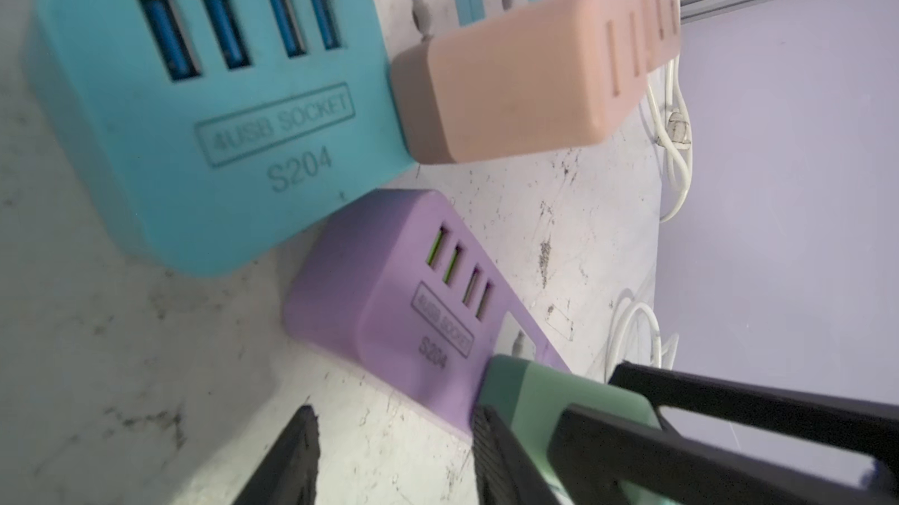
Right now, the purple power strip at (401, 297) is 0.031m from the gripper tips.
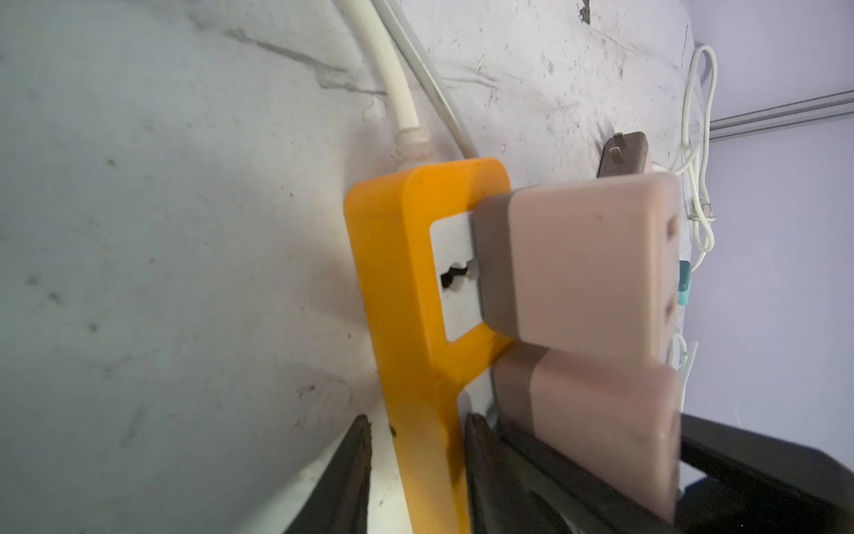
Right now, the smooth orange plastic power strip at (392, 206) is 0.067m from the gripper tips.
